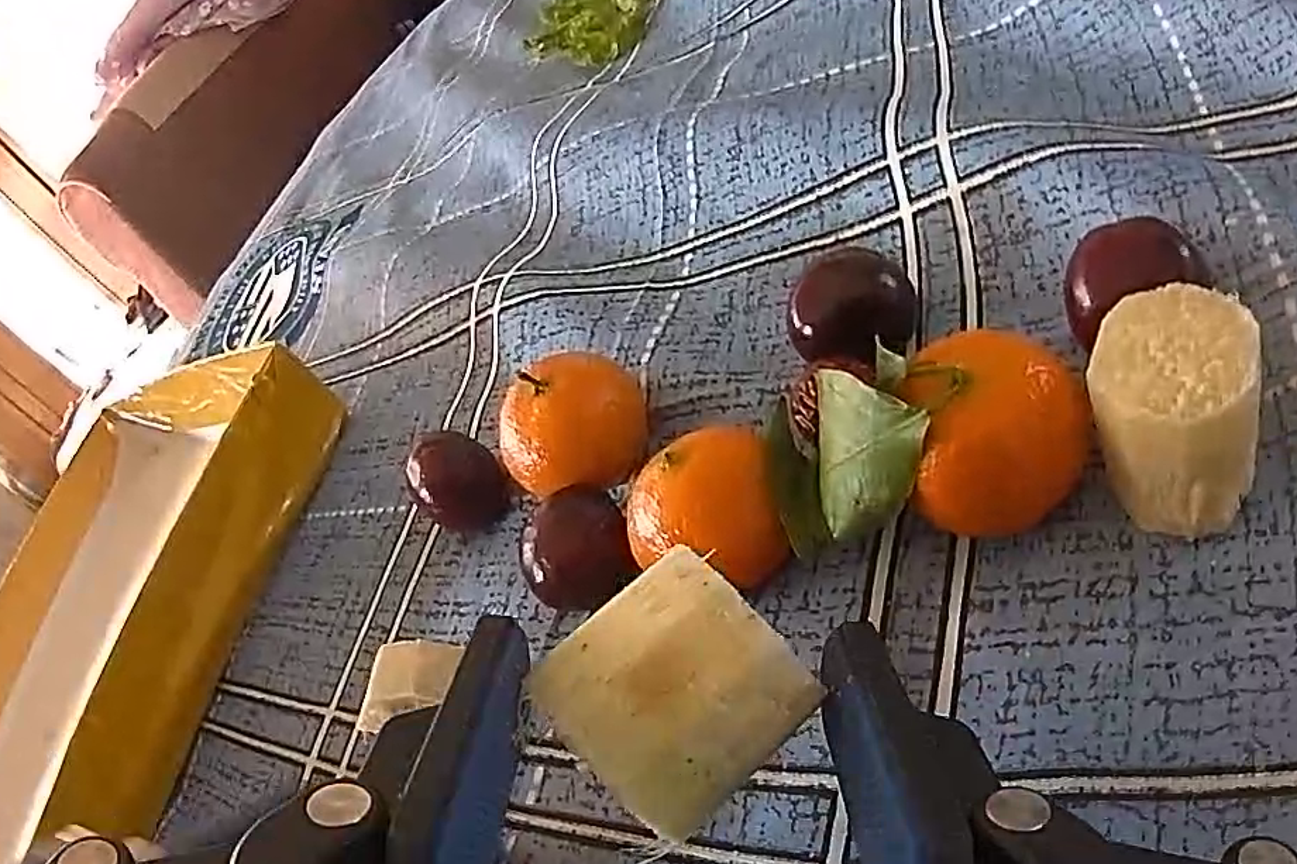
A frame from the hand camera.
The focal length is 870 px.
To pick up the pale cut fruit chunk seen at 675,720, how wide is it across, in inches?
It's about 1.3in across.
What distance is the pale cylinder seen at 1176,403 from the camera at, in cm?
Looks like 11.1cm.
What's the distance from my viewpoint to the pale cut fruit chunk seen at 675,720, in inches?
The pale cut fruit chunk seen at 675,720 sits about 4.3in away.
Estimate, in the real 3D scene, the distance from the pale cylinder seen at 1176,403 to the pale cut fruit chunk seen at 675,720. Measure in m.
Looks like 0.084m.
